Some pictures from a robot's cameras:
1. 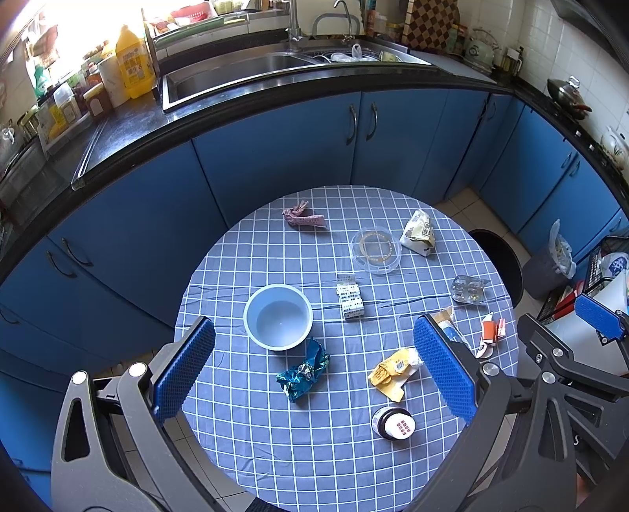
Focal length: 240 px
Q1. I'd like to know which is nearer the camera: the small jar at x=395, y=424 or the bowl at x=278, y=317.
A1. small jar

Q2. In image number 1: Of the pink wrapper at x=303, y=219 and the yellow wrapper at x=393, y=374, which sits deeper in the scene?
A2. pink wrapper

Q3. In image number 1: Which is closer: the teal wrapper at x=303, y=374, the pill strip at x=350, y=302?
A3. teal wrapper

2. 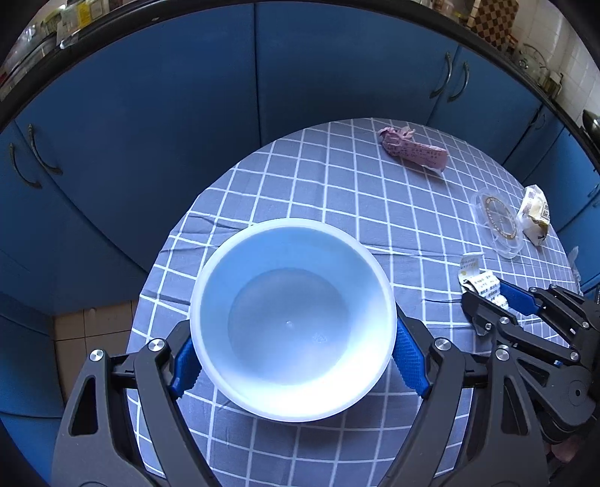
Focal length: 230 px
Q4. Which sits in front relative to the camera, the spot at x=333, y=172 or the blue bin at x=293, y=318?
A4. blue bin at x=293, y=318

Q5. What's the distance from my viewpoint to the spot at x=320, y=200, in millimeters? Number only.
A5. 182

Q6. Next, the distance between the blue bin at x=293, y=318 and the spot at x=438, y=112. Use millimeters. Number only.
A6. 524

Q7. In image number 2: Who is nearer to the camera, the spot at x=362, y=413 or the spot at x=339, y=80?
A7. spot at x=362, y=413

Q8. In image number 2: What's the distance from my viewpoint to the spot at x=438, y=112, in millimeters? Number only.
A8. 386

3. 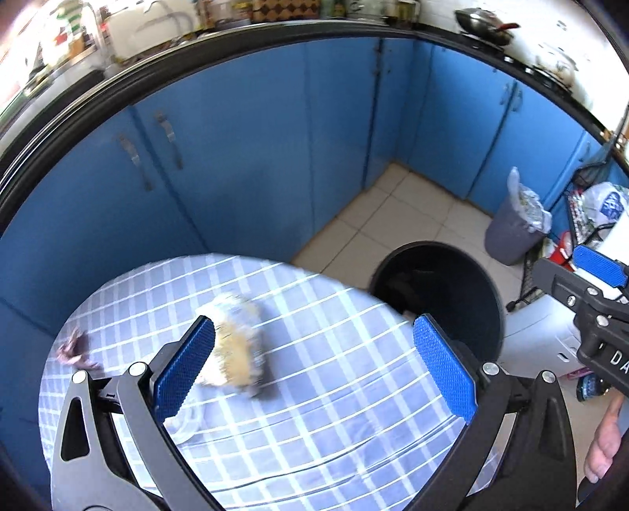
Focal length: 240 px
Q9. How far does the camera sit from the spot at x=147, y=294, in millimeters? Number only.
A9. 217

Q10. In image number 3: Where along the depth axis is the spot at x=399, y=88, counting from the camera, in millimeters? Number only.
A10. 798

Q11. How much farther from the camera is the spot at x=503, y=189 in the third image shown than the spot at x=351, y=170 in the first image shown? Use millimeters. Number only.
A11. 230

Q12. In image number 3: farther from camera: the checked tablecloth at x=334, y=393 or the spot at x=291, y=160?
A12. spot at x=291, y=160

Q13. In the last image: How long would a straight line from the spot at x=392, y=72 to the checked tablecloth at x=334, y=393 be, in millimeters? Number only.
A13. 969

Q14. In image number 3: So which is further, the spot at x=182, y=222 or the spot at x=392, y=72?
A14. spot at x=392, y=72

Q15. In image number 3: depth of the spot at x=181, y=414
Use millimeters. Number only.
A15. 154

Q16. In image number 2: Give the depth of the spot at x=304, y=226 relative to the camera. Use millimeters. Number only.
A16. 106

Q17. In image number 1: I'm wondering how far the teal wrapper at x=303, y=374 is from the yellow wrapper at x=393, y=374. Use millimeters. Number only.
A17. 121

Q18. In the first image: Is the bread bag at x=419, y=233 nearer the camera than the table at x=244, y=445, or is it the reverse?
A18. table

